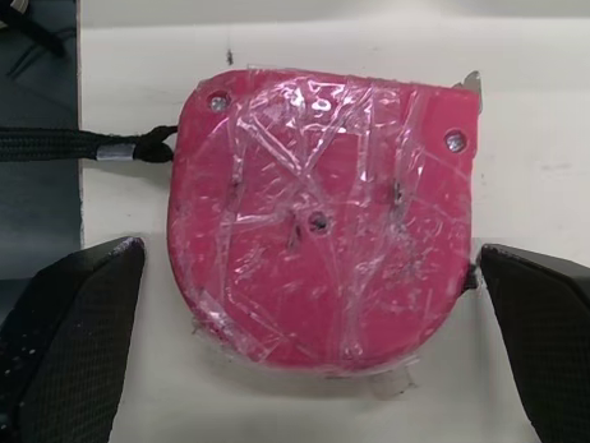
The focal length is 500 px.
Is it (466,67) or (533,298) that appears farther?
(466,67)

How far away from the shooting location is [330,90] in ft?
0.302

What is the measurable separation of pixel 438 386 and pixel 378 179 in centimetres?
4.5

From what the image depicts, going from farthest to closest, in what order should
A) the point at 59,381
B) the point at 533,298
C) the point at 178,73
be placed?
the point at 178,73 > the point at 533,298 > the point at 59,381

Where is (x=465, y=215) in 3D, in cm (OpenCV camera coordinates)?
(3.1, -0.1, 9.1)

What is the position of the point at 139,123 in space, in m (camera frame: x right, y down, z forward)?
(-0.033, -0.021, 0.103)

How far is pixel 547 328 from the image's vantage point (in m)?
0.079

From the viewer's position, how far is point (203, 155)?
8.8 cm

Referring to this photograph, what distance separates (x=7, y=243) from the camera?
200 mm

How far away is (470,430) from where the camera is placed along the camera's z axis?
0.335ft

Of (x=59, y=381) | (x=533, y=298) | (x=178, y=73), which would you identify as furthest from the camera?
(x=178, y=73)

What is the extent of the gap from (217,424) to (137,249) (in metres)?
0.038

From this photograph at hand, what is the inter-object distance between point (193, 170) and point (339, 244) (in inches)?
1.14

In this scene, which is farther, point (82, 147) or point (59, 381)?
point (82, 147)

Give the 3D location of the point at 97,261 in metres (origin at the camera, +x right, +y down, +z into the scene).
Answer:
(-0.032, 0.006, 0.079)

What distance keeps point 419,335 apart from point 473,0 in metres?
0.079

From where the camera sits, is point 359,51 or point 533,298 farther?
point 359,51

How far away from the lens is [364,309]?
0.087 meters

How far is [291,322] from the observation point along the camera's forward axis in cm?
8.6

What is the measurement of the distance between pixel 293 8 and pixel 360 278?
0.063 meters

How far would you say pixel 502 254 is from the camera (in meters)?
0.095

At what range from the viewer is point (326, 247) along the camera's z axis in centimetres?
8.7
